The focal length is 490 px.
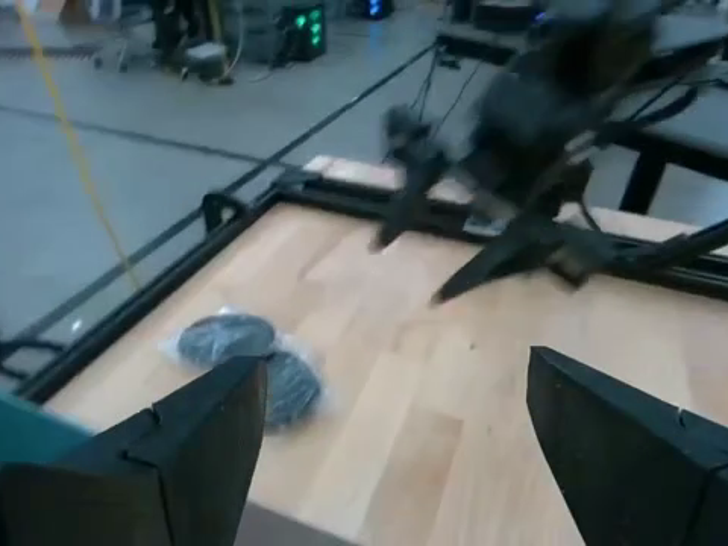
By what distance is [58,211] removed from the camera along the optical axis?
7.586 ft

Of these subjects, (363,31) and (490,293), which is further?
(363,31)

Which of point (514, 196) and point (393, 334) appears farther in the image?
point (393, 334)

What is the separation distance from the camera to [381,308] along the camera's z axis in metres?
0.541

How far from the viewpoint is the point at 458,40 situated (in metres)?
1.121

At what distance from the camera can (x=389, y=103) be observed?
3.639 m

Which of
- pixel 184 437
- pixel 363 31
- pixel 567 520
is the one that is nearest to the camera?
pixel 184 437

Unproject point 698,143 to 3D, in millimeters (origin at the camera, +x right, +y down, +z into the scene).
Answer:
(537, -208, 799)

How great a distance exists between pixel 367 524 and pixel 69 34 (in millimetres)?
6165

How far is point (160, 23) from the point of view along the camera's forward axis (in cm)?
409.2

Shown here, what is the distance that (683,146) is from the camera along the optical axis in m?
0.815

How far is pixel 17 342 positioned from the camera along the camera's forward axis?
137.3cm

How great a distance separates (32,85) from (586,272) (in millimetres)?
4857

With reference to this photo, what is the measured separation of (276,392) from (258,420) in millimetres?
342

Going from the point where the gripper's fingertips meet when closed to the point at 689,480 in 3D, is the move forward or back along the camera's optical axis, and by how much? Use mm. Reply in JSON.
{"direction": "back", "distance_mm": 48}

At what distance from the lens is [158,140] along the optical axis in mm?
3053

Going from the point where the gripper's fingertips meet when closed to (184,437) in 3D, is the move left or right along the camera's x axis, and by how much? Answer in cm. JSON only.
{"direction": "left", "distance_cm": 3.1}

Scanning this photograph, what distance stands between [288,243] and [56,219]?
2116 millimetres

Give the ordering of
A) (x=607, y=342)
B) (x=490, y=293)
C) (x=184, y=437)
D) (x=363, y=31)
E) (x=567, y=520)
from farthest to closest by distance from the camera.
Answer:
(x=363, y=31) > (x=490, y=293) > (x=607, y=342) > (x=567, y=520) > (x=184, y=437)

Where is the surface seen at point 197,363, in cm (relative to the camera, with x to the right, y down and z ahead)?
(-15.6, 8.5, 45.6)

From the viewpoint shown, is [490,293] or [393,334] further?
[490,293]

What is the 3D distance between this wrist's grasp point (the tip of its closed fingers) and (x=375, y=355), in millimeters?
378

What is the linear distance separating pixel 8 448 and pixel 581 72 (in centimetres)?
48.0

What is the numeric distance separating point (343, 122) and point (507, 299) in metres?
2.972

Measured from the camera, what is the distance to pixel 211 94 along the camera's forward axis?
3.801 metres

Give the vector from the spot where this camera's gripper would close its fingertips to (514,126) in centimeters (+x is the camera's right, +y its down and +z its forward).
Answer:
(8.4, -10.8, 18.8)

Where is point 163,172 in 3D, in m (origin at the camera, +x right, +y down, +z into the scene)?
(-1.117, -0.560, 2.695)
